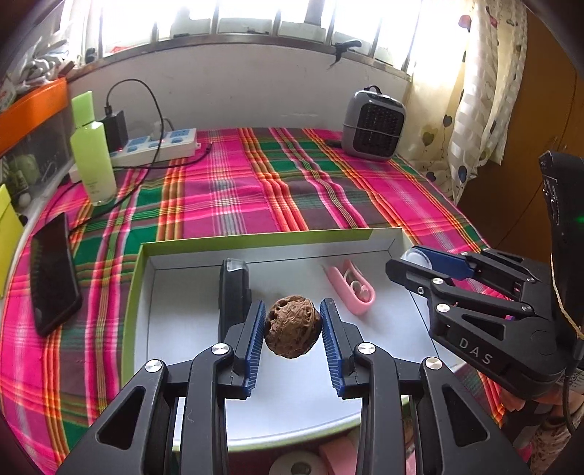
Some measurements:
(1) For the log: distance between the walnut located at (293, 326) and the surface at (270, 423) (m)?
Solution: ~0.080 m
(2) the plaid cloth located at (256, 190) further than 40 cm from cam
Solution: no
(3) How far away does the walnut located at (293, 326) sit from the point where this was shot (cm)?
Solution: ~10.0 cm
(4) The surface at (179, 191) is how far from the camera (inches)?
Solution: ~9.8 in
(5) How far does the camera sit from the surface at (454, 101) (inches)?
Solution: ~16.8 in
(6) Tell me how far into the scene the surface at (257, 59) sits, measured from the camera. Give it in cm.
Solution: ~37.2 cm
